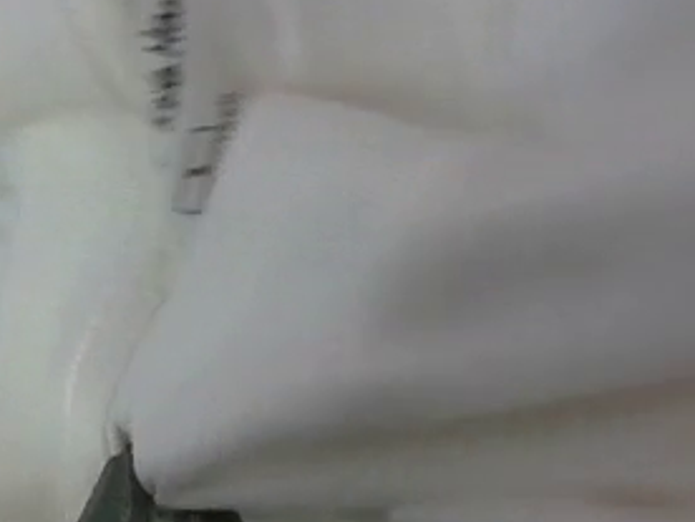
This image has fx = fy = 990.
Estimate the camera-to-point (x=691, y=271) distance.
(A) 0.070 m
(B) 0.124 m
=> B
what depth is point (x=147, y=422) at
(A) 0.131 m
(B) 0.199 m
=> A
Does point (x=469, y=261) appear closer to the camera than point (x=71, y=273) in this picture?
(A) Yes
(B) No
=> A
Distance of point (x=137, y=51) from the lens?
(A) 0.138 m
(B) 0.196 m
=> A
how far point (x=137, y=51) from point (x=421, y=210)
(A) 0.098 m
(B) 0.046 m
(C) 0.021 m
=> B
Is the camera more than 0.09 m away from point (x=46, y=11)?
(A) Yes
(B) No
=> A
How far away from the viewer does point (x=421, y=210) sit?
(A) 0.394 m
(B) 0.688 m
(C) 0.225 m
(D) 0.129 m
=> D
